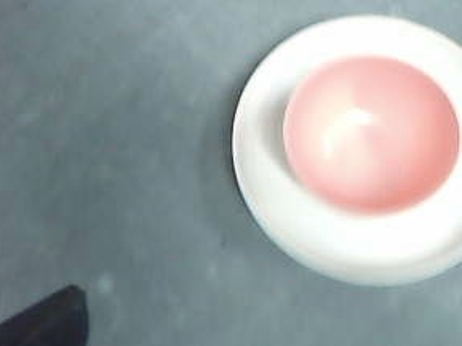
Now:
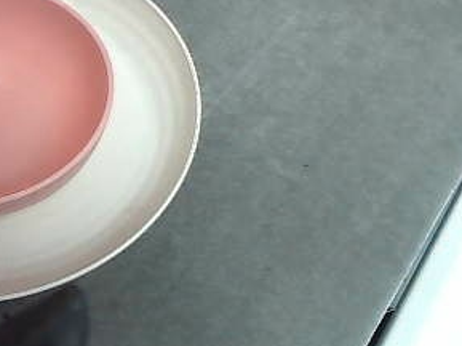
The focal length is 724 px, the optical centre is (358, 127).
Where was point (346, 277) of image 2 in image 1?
out of view
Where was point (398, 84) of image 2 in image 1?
out of view
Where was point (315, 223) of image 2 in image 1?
out of view
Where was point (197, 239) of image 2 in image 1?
out of view
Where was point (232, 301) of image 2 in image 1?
out of view
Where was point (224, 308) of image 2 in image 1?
out of view
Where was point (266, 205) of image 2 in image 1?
out of view
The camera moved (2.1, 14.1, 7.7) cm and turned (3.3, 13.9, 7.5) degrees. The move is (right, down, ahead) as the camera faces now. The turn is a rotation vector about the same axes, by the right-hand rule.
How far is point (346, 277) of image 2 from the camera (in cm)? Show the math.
Match in image 1: out of view, so can't triangulate
Depth: about 39.1 cm
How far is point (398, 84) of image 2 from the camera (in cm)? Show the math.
Match in image 1: out of view, so can't triangulate
Depth: about 45.8 cm
